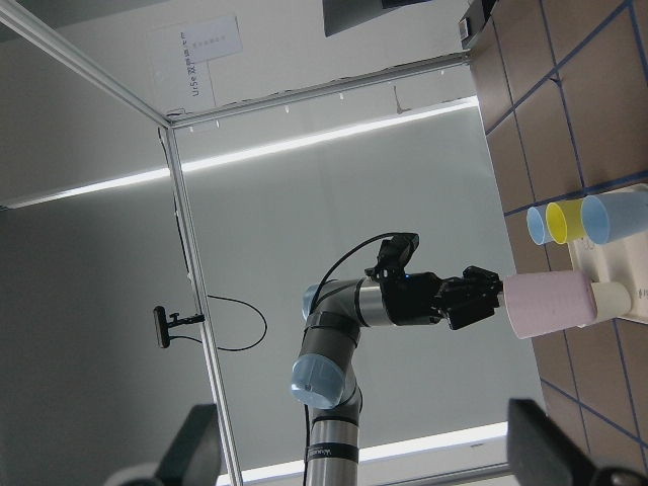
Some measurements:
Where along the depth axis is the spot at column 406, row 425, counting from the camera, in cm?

That's 244cm.

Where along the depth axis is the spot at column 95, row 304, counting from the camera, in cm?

That's 261cm.

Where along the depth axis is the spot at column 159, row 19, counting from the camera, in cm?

That's 277cm.

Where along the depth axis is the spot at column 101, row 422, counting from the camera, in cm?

That's 258cm.

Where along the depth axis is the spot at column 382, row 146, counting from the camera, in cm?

That's 252cm.

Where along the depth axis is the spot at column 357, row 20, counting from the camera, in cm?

That's 130cm.

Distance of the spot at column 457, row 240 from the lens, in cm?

Depth: 247cm.

